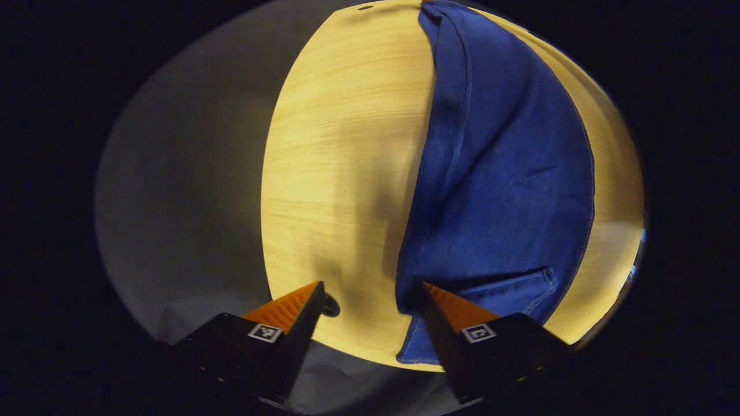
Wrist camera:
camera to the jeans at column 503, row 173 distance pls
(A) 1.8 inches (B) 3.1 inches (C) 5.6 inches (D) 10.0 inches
C

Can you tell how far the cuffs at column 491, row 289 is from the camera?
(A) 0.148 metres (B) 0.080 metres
A

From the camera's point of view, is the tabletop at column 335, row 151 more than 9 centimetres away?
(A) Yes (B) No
A

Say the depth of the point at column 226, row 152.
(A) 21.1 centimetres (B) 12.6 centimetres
A

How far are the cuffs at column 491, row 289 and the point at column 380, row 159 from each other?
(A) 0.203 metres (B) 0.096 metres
A

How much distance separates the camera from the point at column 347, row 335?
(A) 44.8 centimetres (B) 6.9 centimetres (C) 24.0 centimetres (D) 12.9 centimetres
C

